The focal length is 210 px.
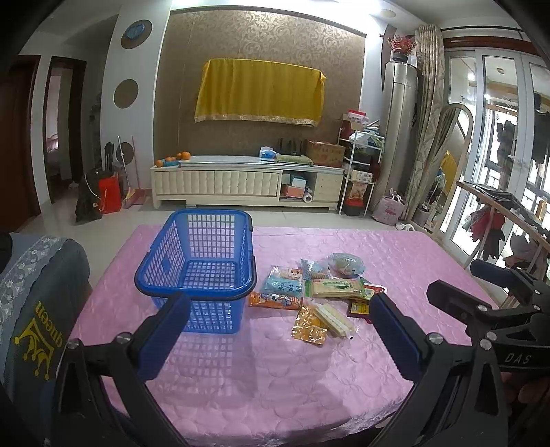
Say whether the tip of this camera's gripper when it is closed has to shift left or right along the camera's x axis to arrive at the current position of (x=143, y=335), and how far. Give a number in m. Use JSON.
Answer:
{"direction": "left", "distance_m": 0.055}

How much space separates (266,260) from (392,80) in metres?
2.077

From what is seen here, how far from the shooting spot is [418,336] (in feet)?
0.211

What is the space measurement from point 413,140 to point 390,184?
1.780ft

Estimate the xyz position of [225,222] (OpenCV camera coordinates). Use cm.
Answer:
(-11.9, -1.6, 46.8)

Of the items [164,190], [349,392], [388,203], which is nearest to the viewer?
[349,392]

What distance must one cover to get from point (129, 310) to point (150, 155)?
1.886 m

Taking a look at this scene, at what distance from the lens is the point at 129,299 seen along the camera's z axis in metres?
0.339

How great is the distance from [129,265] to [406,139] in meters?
2.231

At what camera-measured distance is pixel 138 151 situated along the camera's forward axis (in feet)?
5.303

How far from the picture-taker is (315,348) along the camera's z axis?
31.4cm

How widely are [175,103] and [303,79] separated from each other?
119.2cm

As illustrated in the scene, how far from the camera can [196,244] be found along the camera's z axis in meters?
0.476

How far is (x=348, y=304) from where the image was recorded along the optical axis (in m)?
0.412

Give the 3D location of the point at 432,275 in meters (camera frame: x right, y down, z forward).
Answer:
(0.477, 0.141, 0.513)

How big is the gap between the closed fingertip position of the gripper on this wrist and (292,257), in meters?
0.421

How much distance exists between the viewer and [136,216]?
1.490 m

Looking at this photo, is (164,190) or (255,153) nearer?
(164,190)

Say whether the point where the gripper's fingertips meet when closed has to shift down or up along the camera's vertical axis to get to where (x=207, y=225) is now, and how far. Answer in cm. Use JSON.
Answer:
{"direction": "up", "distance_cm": 4.6}

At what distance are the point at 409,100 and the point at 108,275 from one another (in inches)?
94.54

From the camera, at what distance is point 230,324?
303mm

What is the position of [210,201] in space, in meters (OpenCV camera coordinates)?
(-0.573, -0.243, 1.710)

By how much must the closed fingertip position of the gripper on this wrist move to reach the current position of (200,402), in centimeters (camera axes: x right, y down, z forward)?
(-10.7, 20.5, 7.4)

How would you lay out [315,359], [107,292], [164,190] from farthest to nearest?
[164,190] → [107,292] → [315,359]

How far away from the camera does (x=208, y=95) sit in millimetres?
1482

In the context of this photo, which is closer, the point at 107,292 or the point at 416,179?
the point at 107,292

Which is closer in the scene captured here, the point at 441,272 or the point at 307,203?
the point at 441,272
